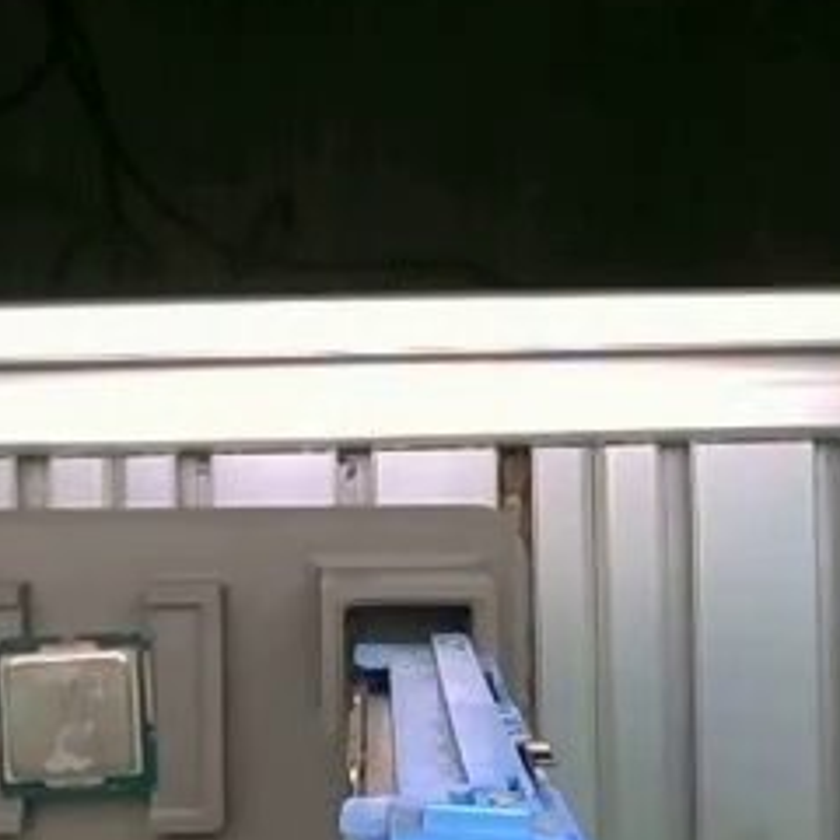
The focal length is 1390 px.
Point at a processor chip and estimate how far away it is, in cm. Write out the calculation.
Pixel: (75, 694)
Opposite edges: (72, 642), (77, 792)
Apparent size = sqrt((77 - 72)^2 + (792 - 642)^2) = 150 px
True size: about 3.5 cm
Depth = focal length * true size / apparent size = 1390 * 3.5 / 150 = 32.4 cm
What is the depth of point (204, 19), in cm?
117.5
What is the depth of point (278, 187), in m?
1.176
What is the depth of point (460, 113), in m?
1.180
